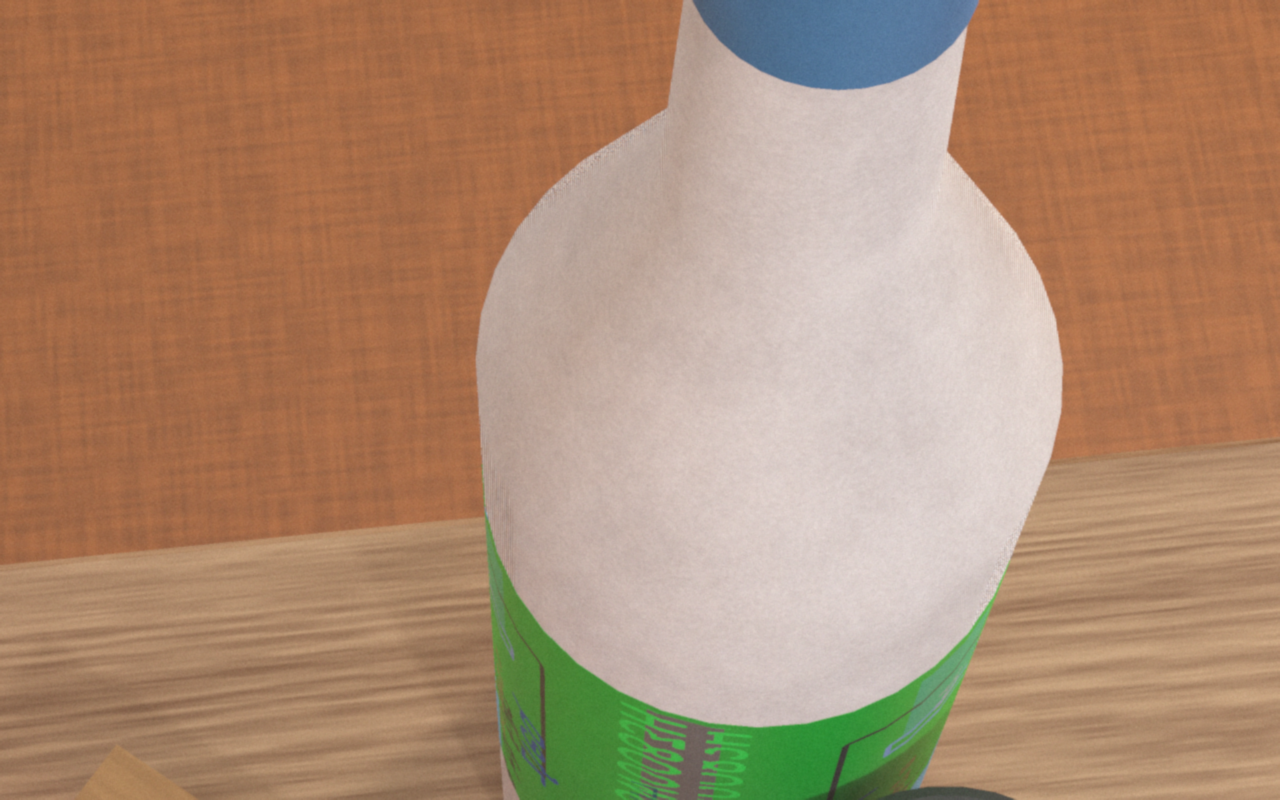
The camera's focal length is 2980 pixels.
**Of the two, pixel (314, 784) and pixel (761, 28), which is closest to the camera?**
pixel (761, 28)

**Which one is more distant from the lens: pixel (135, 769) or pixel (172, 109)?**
pixel (172, 109)

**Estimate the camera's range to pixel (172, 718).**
22.0 inches

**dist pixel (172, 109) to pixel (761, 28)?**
53.4 inches

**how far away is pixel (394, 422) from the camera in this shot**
60.5 inches

